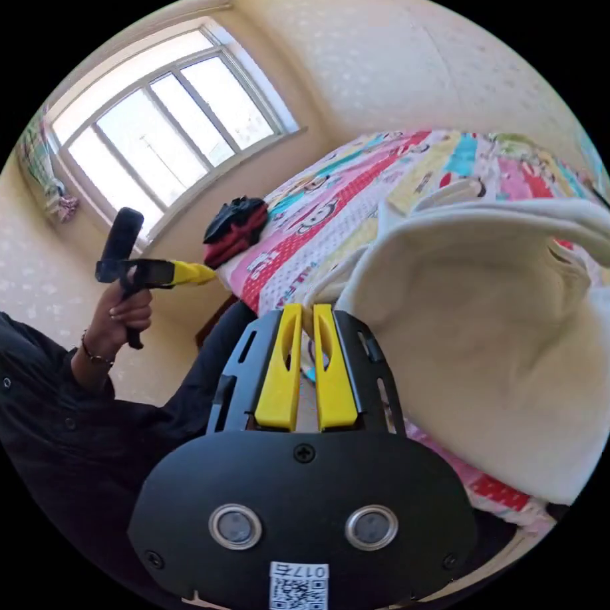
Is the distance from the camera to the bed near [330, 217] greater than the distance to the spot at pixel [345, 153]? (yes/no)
No
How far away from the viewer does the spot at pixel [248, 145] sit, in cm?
150.2 cm
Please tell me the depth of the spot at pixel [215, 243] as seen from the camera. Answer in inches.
30.8 in
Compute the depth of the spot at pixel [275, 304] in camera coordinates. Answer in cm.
48.6 cm
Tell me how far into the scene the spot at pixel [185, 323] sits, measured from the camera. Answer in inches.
62.7 in
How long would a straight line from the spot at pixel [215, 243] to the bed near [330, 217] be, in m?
0.530 m
